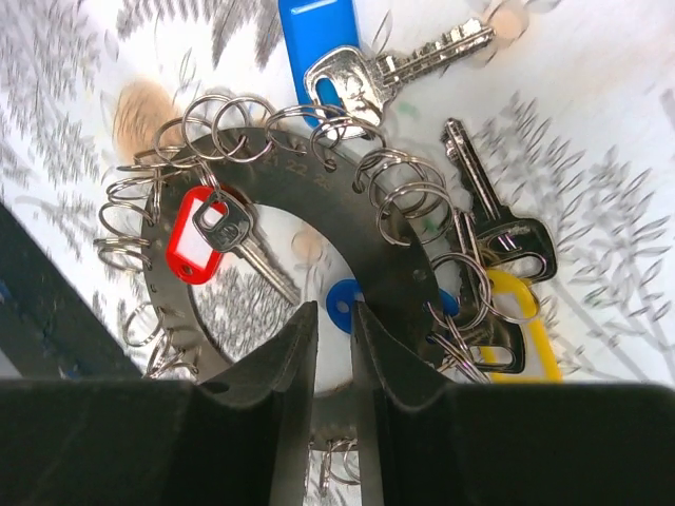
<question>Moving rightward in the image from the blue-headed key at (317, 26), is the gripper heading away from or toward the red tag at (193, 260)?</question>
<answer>away from</answer>
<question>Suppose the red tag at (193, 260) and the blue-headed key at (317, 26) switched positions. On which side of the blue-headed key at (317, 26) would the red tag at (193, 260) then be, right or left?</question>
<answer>right</answer>
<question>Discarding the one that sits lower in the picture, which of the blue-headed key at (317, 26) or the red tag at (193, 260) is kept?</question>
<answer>the blue-headed key</answer>
